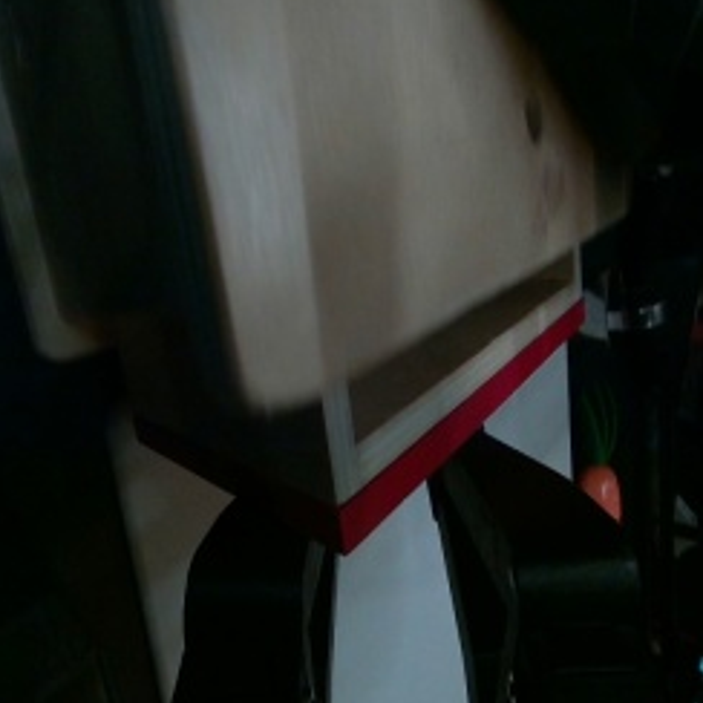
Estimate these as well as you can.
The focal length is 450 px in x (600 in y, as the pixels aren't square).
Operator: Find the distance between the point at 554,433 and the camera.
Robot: Approximately 34.8 centimeters.
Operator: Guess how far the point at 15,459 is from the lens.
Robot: Approximately 10.6 centimeters.
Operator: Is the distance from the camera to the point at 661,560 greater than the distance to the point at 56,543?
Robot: Yes.
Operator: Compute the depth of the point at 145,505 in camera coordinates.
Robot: Approximately 12.8 centimeters.
